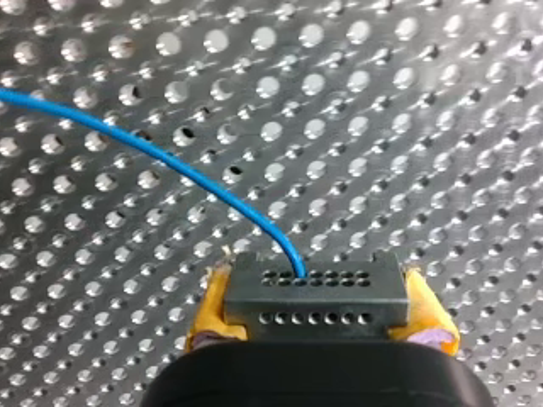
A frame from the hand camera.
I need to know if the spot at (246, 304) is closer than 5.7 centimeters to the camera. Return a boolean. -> False
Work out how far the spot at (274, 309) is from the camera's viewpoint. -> The spot at (274, 309) appears at a camera distance of 11.3 centimeters.
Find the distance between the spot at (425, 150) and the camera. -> The spot at (425, 150) lies at roughly 23.4 centimeters from the camera.
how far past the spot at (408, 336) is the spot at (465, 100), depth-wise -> Relative to the camera, the spot at (465, 100) is deeper than the spot at (408, 336) by 11.3 centimeters.
